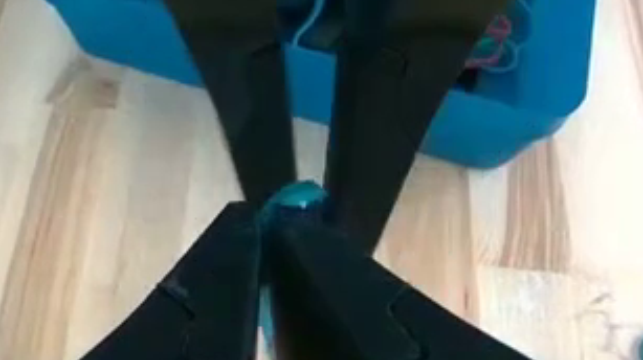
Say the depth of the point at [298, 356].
3.5 in.

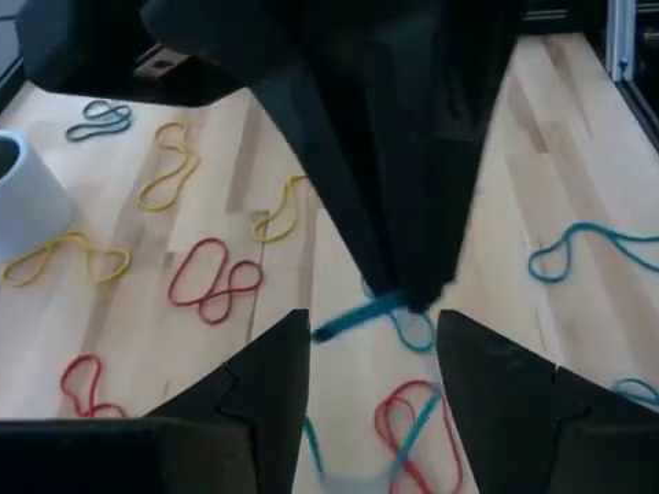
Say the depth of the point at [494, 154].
16.8 in.

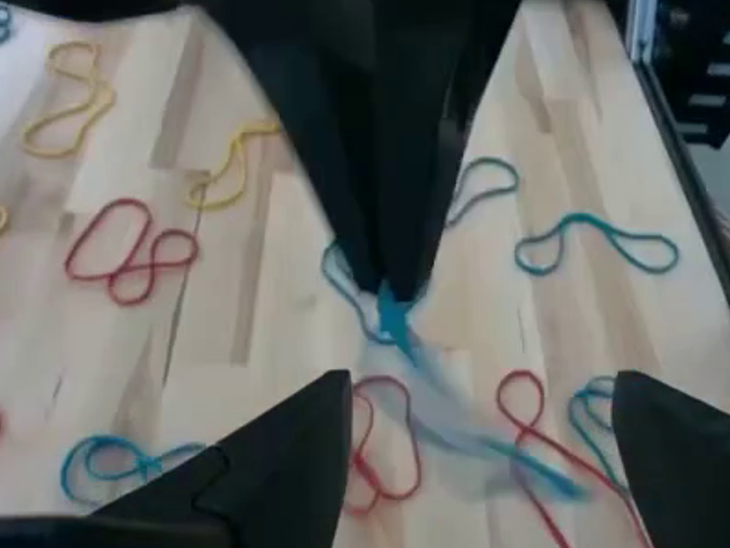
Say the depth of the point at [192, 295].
14.9 in.

